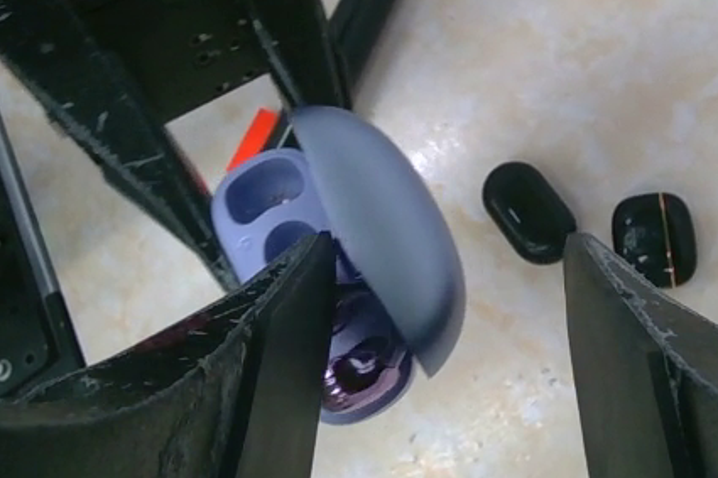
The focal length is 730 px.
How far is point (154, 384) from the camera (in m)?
0.07
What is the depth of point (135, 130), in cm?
16.0
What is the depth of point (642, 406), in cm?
8.7
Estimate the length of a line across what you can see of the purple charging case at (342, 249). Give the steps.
True size ≈ 5.6 cm
Edges: (282, 149), (412, 366)
Size in pixels = √((412 - 282)² + (366 - 149)²) = 253 px
